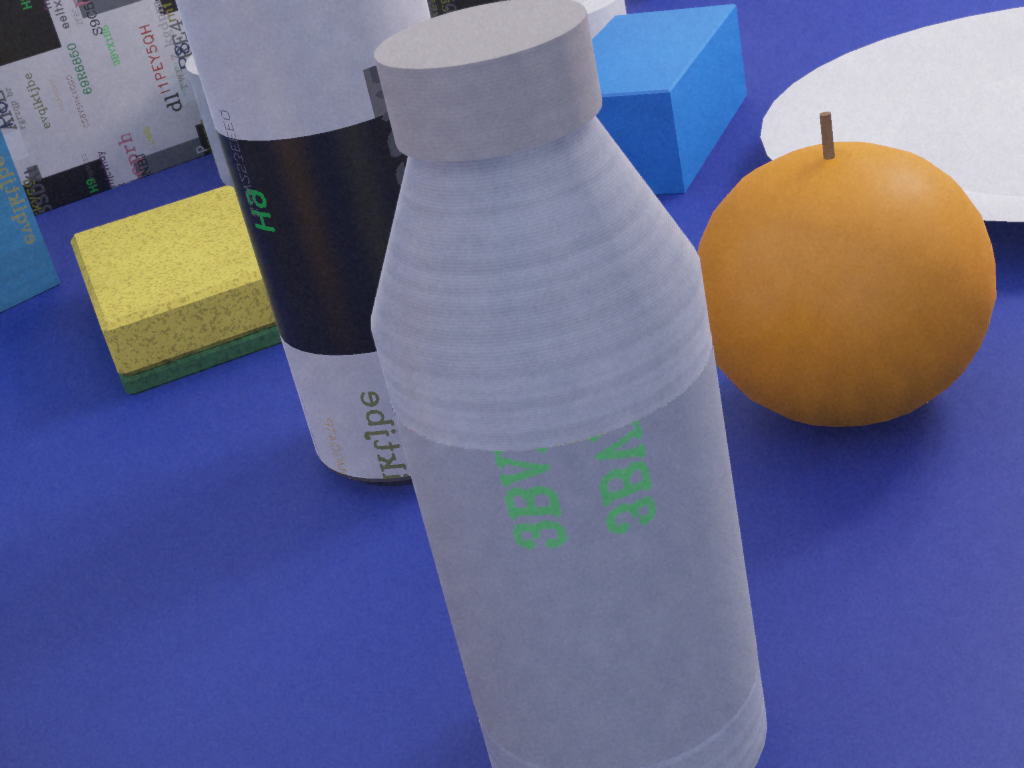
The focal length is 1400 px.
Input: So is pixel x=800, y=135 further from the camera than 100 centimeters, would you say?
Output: No.
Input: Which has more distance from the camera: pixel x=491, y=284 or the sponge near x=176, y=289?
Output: The sponge near x=176, y=289, I'd say.
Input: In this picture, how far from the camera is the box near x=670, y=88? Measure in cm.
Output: 45.4 centimeters from the camera.
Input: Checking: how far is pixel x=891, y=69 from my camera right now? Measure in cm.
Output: 50.2 centimeters, roughly.
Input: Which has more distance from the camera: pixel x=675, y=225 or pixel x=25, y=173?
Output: Pixel x=25, y=173 is the farther one.
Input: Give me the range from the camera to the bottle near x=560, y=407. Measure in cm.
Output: 19.4 centimeters.
